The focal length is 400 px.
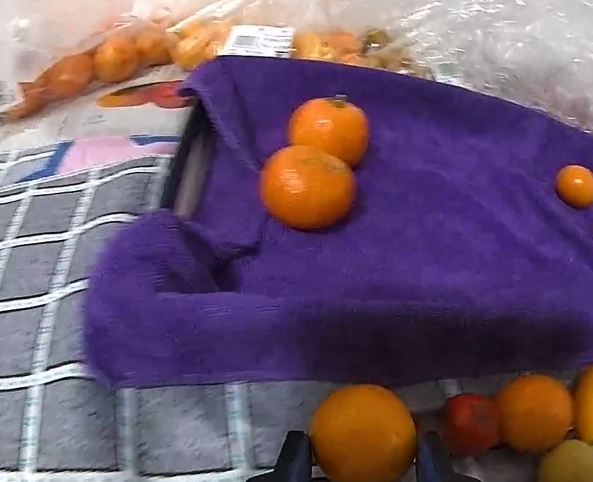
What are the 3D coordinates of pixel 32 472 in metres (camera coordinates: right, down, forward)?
(-0.097, 0.070, 0.101)

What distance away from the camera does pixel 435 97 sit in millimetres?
272

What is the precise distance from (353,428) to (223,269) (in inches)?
3.42

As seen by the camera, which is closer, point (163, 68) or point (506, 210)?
point (506, 210)

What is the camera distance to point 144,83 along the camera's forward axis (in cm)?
30.1

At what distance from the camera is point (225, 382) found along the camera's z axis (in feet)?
0.45

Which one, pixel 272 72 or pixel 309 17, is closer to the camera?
pixel 272 72

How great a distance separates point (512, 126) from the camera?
277 mm

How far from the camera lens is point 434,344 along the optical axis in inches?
5.24

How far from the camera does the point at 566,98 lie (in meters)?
0.30

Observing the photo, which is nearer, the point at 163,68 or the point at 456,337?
the point at 456,337

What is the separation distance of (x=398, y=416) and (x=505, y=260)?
0.13 m

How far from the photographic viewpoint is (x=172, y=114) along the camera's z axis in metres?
0.26

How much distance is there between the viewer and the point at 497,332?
132 millimetres

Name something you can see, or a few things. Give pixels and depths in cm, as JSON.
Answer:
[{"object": "purple towel", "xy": [435, 260], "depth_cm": 18.8}, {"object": "round orange", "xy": [362, 435], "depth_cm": 10.0}, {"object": "small red fruit", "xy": [471, 423], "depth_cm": 11.7}]

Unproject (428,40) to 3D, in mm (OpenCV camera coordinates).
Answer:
(99, -173, 295)

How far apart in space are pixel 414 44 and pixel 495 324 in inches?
10.28

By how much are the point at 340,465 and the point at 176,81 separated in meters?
0.31
